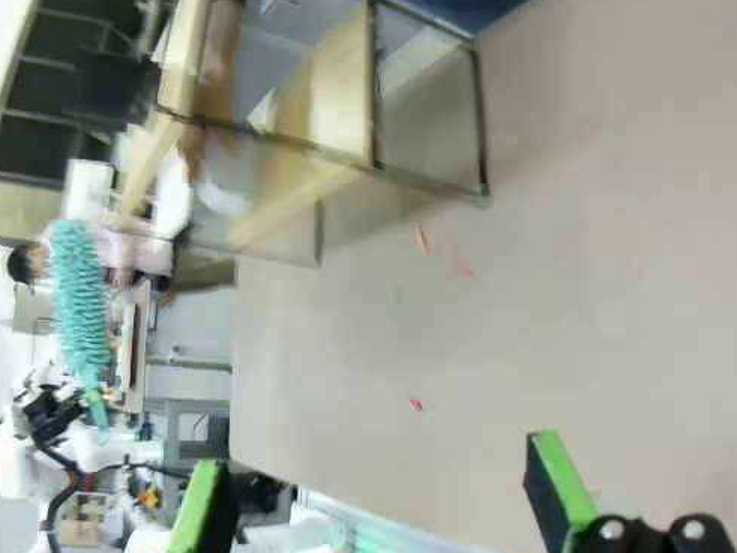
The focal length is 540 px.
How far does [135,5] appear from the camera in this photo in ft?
17.148

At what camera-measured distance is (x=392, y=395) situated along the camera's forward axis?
0.701 meters

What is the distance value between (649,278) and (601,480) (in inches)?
7.20

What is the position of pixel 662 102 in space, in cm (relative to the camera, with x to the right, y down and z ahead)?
(26.2, -15.6, 41.6)

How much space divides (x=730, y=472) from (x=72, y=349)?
969mm

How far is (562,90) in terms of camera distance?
0.517m

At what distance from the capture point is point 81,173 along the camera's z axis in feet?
15.550

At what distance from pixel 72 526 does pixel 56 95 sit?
427.1 centimetres

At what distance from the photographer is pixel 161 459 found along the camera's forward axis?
7.357ft

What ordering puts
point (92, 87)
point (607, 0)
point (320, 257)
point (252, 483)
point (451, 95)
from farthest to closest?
point (252, 483)
point (320, 257)
point (451, 95)
point (92, 87)
point (607, 0)

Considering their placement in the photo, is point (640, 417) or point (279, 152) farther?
point (279, 152)

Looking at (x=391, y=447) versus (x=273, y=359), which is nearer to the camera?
(x=391, y=447)

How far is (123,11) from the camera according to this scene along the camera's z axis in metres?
5.159

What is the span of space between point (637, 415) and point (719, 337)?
3.93 inches

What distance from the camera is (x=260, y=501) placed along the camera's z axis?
246.2 cm

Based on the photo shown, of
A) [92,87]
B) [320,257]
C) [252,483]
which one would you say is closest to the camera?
[92,87]

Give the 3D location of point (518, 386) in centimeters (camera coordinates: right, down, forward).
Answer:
(15.3, 11.2, 52.9)

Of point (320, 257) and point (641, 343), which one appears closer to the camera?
point (641, 343)

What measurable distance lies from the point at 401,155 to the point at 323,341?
32.9 cm

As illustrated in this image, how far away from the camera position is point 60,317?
85.7 centimetres

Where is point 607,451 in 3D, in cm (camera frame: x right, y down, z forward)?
(21.2, 15.4, 43.0)

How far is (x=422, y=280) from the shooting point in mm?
680

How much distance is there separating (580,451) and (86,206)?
16.772ft
